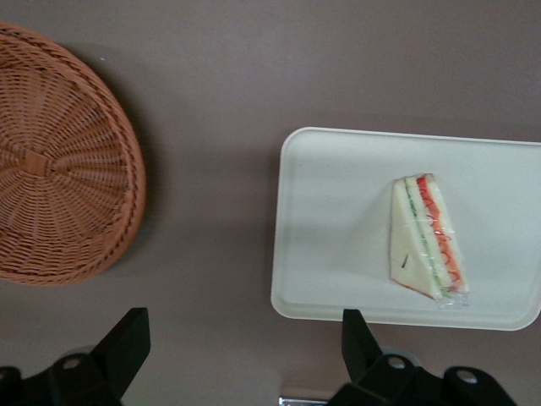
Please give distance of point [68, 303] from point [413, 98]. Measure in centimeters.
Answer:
Roughly 54.4 centimeters.
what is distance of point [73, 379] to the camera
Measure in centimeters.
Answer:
The camera is 9.6 centimeters from point [73, 379].
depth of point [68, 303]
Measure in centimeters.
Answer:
It's roughly 47.7 centimeters from the lens.
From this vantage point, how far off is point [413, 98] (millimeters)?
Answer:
Maybe 380 millimeters.
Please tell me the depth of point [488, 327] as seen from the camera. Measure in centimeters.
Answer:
Its depth is about 47.2 centimeters.
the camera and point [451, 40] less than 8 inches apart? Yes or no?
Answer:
no
